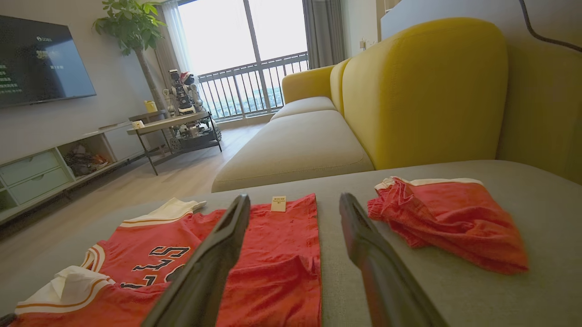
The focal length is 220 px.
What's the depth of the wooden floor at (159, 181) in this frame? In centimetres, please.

189.4 centimetres

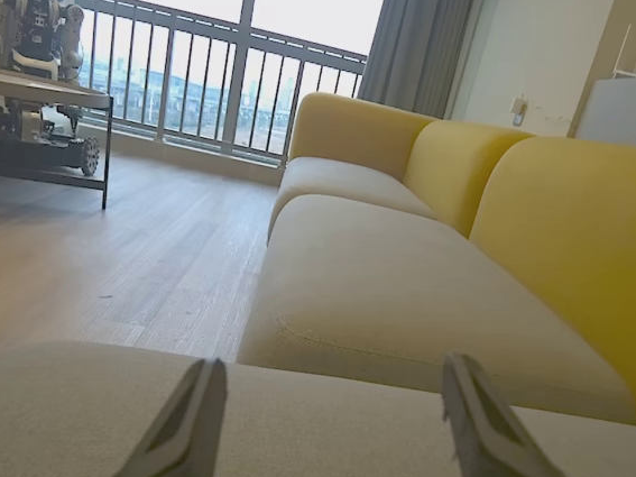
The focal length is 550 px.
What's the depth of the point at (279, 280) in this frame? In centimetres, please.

86.2 centimetres

